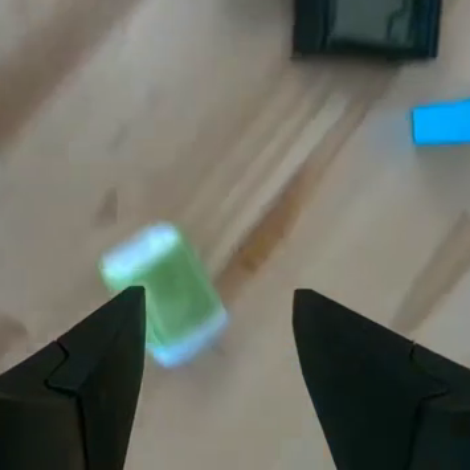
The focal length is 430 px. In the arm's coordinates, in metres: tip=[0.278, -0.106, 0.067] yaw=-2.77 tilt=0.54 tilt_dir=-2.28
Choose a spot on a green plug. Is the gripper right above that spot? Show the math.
Green plug: pixel (164, 291)
Going straight down, the gripper lands at: (165, 286)
Error right in the picture: about -0.001 m
Error up in the picture: about -0.002 m
Picture right, in the arm's axes = (cos(yaw), sin(yaw)) = (cos(-2.77), sin(-2.77)) = (-0.932, -0.363)
Picture up, in the arm's axes = (-sin(yaw), cos(yaw)) = (0.363, -0.932)
Move = error right * picture right + error up * picture up = -0.001 * (-0.932, -0.363) + (-0.002) * (0.363, -0.932) = (0.000, 0.002) m
New position = tip + move = (0.278, -0.106) + (0.000, 0.002) = (0.278, -0.104) m
Distance to move = sqrt(0.000^2 + 0.002^2) = 0.002 m
Lined up (within 0.02 m)? 0.002 < 0.02, so yes
